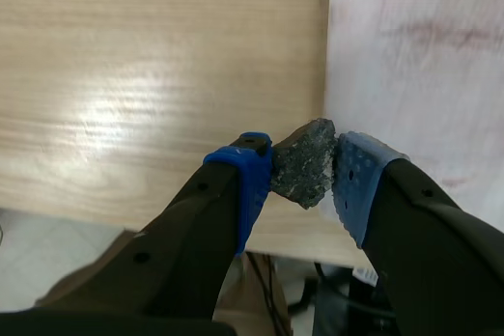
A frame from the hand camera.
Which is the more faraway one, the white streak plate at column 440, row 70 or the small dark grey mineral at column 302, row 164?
The small dark grey mineral.
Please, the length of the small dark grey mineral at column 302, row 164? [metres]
0.032 m.
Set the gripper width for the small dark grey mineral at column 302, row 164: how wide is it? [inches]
0.9 in.
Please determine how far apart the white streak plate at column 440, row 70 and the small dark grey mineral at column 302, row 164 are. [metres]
0.057 m.
